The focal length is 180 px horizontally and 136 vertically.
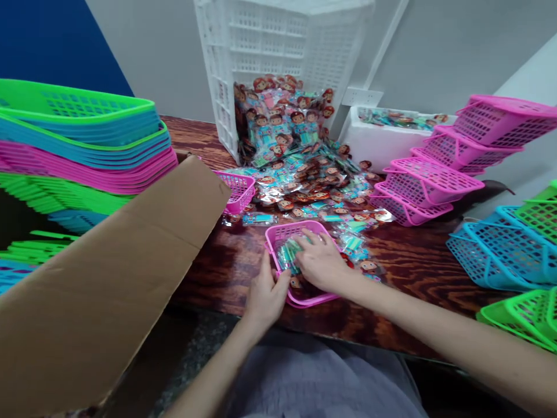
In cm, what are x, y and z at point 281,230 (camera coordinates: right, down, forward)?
(0.7, 6.7, 43.0)

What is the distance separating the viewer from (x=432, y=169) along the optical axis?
498 millimetres

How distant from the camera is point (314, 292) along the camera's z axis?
37.2 cm

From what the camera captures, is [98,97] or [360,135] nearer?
[98,97]

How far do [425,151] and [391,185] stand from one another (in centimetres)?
21.7

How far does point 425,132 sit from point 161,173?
2.677 ft

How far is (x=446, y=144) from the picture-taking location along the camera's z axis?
1.712 feet

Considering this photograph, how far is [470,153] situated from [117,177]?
0.752m

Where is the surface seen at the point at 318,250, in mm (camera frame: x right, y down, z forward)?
(73, 99, 327)

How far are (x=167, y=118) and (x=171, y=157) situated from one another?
1.156m

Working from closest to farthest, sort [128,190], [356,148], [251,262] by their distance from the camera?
[128,190]
[251,262]
[356,148]

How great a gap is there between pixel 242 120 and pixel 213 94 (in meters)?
0.232

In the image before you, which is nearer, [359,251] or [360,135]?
[359,251]

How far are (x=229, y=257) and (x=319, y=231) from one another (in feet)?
0.779

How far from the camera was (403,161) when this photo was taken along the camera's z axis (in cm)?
54.3

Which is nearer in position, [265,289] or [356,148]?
[265,289]

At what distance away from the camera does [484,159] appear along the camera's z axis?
475 mm

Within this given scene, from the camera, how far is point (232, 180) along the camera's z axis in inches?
24.22

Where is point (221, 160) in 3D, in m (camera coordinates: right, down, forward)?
(-0.254, -0.283, 0.806)

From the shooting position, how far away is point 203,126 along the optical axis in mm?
1082

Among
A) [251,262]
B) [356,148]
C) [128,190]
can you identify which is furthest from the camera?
[356,148]

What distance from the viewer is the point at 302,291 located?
36.2 centimetres

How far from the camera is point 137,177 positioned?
246mm
